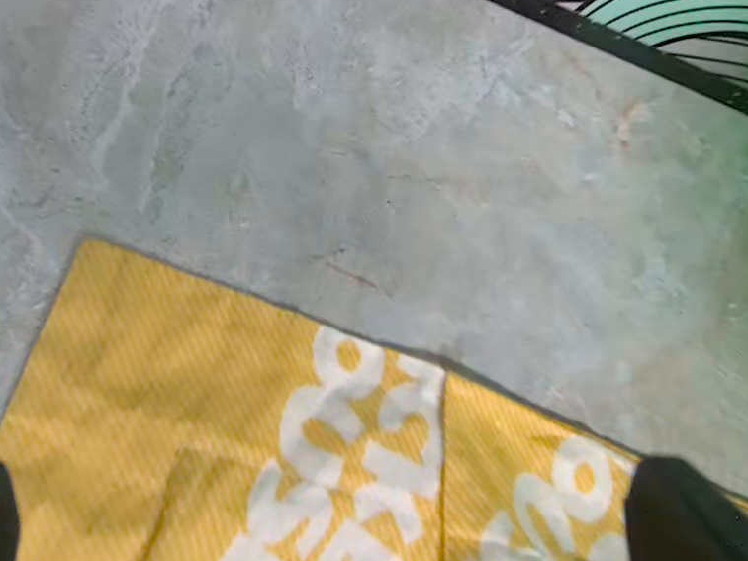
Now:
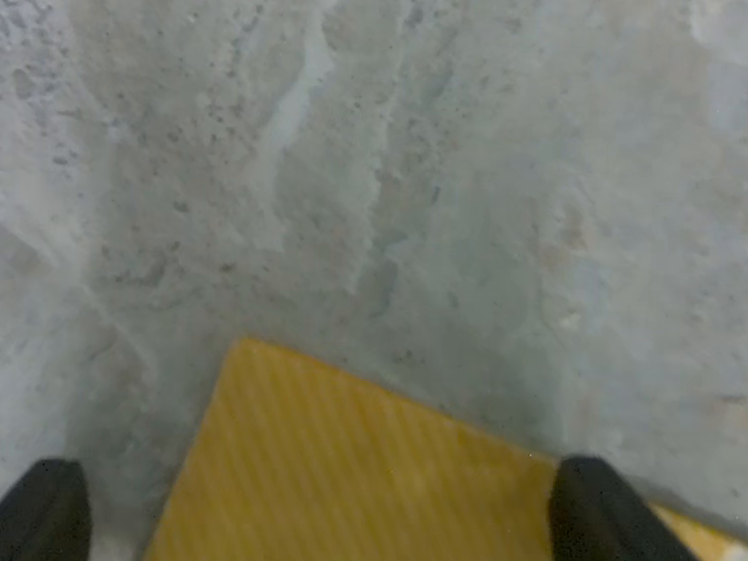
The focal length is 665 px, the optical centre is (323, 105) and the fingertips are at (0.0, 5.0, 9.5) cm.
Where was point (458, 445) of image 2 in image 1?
[194, 283]
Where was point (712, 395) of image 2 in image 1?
[309, 255]
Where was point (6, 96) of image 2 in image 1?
out of view
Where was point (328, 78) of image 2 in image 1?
[131, 116]
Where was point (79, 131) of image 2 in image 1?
[3, 134]
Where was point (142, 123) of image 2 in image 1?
[36, 131]
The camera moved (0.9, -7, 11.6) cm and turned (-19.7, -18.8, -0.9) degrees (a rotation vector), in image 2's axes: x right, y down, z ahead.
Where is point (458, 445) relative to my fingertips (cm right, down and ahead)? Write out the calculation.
Match in image 1: (194, 283)
Lens distortion: small
Without the rotation = (194, 283) rotated by (19.7, 18.8, 0.9) degrees = (416, 47)
Parallax in y = 47 - 445 = -398 px
Pixels from centre = 47 - 105 = -58 px
Depth = (focal length * move down - pixels from centre * move ahead) / parallax = (665 * (-7) - (-58) * 11.6) / (-398) = (-4655 - (-672.8)) / (-398) = -3982.2 / (-398) = 10.0 cm
Right of the camera ~ 2.0 cm
Down from the camera ~ 4.8 cm
From the fingertips = (right, down, depth) - fingertips = (2.0, 4.8, 10.0) - (0.0, 5.0, 9.5) = (2.0, -0.2, 0.5) cm
Between the fingers? maybe
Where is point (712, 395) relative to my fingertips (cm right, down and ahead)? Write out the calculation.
Match in image 1: (309, 255)
Lens distortion: small
Without the rotation = (309, 255) rotated by (19.7, 18.8, 0.9) degrees = (534, 25)
Parallax in y = 25 - 395 = -370 px
Pixels from centre = 25 - 105 = -80 px
Depth = (focal length * move down - pixels from centre * move ahead) / parallax = (665 * (-7) - (-80) * 11.6) / (-370) = (-4655 - (-928)) / (-370) = -3727 / (-370) = 10.1 cm
Right of the camera ~ 5.9 cm
Down from the camera ~ 4.1 cm
From the fingertips = (right, down, depth) - fingertips = (5.9, 4.1, 10.1) - (0.0, 5.0, 9.5) = (5.9, -0.9, 0.6) cm
Between the fingers? no
